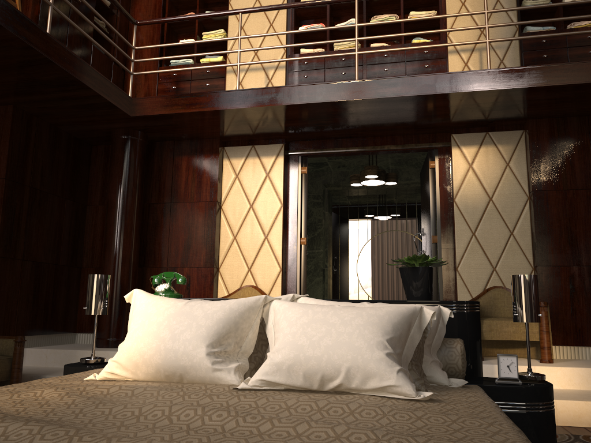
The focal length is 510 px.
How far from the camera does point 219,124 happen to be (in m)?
4.48

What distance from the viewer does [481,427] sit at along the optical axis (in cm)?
106

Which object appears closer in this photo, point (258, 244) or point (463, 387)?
point (463, 387)

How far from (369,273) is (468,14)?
10.8ft

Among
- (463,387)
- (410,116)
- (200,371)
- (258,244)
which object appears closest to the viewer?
(200,371)

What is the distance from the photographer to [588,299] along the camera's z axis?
12.9 feet

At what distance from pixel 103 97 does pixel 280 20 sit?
1.98 meters

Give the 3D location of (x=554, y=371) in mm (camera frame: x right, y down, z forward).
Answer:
(1672, 968, 3307)

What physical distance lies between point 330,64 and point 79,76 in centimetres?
228

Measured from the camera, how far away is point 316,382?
1.43 m

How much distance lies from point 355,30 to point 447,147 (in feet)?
4.35

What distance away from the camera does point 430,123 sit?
4364 mm

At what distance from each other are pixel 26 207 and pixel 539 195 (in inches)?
164

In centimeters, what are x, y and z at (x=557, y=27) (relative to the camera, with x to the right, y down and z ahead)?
(237, -175, 463)

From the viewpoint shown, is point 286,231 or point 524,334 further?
point 286,231

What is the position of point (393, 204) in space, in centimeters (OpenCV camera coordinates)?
(122, -21, 638)

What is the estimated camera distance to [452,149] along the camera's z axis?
14.5 feet

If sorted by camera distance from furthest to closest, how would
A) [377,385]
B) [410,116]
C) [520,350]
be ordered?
1. [410,116]
2. [520,350]
3. [377,385]

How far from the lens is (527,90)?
12.1 feet

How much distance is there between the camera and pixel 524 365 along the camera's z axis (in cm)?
337

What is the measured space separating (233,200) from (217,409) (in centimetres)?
376

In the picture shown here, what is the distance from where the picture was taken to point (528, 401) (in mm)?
1759

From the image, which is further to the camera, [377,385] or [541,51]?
[541,51]
